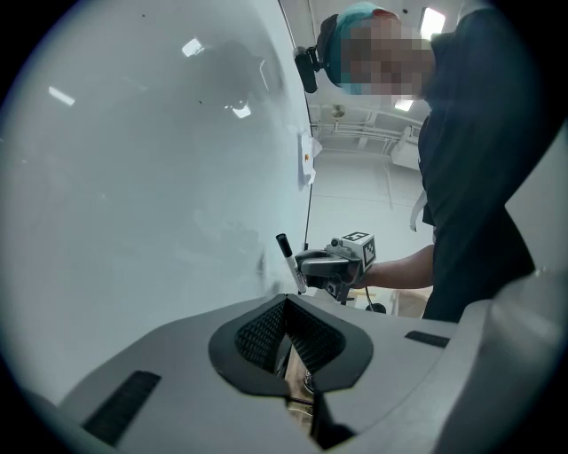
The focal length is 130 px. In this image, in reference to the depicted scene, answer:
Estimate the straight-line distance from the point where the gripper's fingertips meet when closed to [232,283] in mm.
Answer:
82

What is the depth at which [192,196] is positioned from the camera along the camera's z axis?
0.295ft

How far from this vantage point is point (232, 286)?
15.0 cm

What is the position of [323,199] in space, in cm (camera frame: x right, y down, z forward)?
(64.2, -45.4, 218.4)

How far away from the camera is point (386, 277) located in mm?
261

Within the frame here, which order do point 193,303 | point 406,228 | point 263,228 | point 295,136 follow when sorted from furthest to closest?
point 406,228, point 295,136, point 263,228, point 193,303

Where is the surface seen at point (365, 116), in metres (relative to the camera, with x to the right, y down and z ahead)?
(1.192, -1.650, 1.490)

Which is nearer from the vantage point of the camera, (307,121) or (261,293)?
(261,293)

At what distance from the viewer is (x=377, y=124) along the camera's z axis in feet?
5.118

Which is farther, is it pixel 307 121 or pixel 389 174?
pixel 389 174

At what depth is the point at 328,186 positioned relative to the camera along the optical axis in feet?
7.245

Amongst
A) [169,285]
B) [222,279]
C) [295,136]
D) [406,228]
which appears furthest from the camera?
[406,228]

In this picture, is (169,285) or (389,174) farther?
(389,174)

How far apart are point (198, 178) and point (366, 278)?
0.353 meters

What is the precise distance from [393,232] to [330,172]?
1481 mm

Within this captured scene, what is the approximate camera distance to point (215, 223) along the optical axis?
117 millimetres

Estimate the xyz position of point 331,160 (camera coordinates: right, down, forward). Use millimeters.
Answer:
(862, -1234, 2287)

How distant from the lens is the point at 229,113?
10.6 cm

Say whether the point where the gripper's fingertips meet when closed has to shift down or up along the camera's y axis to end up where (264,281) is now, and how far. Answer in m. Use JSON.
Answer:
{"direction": "down", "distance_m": 0.048}

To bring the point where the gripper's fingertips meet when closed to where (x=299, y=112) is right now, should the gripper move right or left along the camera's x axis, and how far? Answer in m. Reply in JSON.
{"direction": "right", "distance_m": 0.037}

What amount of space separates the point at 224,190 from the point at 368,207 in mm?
2365

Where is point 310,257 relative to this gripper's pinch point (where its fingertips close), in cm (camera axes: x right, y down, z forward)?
(4.6, 1.4, 17.6)

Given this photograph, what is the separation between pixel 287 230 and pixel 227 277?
0.719 ft

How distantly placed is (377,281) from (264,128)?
0.386m

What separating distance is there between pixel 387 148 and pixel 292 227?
2.747 metres

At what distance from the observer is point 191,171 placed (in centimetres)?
8.5

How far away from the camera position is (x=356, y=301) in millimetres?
1749
